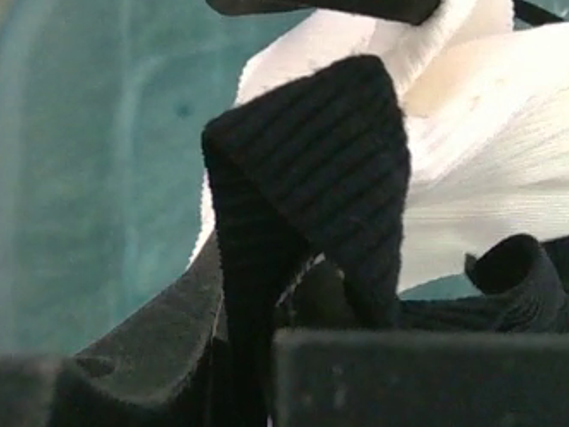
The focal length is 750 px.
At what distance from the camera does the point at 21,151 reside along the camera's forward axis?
0.268 meters

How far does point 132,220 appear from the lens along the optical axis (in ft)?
1.128

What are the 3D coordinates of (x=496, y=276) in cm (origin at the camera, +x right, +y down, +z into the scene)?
(4.1, 1.2, 14.3)

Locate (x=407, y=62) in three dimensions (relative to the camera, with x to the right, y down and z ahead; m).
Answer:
(0.020, -0.024, 0.118)

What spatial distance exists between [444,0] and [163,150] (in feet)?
0.803

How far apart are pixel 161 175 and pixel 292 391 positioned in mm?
320

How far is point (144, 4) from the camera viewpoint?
1.150 ft

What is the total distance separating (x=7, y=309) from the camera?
0.261 meters

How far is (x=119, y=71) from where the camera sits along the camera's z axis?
350mm

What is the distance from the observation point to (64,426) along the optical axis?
0.116 feet

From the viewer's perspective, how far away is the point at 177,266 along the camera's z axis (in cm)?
34.3

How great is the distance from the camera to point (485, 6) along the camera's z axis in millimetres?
121

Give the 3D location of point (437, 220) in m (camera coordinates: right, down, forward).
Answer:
(0.027, 0.001, 0.133)

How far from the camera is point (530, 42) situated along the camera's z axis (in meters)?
0.122
